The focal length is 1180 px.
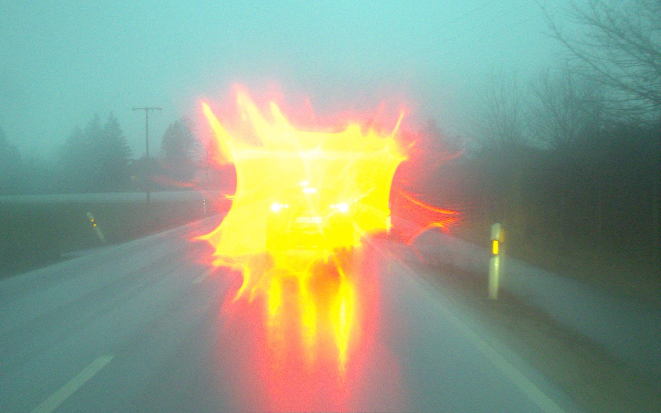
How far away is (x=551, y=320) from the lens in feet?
48.5

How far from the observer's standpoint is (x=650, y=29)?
33.6 m

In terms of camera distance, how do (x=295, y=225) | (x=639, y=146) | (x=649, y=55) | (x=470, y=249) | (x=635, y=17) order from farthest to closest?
(x=635, y=17) → (x=649, y=55) → (x=639, y=146) → (x=295, y=225) → (x=470, y=249)

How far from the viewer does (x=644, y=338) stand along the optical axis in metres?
13.7

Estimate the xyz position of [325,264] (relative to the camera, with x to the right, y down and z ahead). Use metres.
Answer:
(-0.05, 1.18, 22.50)

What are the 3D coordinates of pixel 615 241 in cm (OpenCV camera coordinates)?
(729, 99, 2997)

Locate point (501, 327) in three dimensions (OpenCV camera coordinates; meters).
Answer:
(2.00, 1.44, 13.63)

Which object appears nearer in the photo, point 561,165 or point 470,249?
point 470,249

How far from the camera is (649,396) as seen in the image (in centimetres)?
967

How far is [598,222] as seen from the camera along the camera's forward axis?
32.6 meters

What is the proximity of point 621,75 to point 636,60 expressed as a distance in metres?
1.18

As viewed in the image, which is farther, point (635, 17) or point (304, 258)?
point (635, 17)

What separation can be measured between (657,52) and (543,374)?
82.9ft

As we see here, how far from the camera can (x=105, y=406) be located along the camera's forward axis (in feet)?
26.4

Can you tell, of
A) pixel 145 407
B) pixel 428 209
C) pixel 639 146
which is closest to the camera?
pixel 145 407

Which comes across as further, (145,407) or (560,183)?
(560,183)

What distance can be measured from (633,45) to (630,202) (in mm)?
5756

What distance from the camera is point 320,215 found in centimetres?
2245

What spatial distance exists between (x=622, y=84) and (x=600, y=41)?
5.02ft

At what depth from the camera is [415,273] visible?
69.0 ft

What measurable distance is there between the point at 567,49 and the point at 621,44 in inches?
56.7

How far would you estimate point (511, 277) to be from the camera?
16.3 meters

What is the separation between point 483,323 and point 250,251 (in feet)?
29.9
